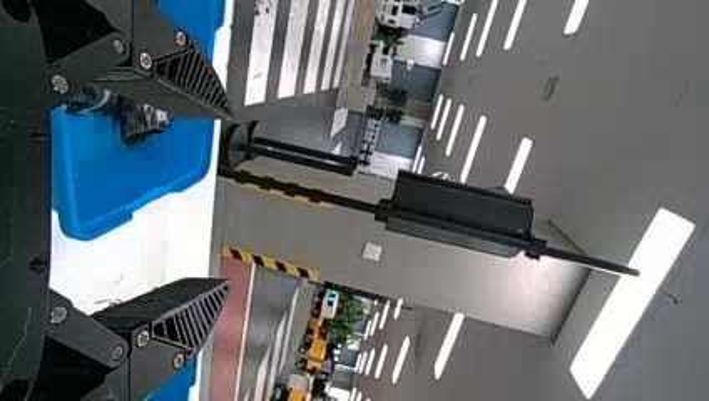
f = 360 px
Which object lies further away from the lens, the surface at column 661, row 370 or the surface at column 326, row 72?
surface at column 326, row 72

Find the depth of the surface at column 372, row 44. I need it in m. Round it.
9.2

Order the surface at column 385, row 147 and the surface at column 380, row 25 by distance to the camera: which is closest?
surface at column 380, row 25

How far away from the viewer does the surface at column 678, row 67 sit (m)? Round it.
2.3

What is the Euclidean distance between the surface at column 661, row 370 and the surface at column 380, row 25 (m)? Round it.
9.8

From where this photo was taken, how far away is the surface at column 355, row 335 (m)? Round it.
10.7

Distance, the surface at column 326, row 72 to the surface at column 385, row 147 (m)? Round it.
7.1

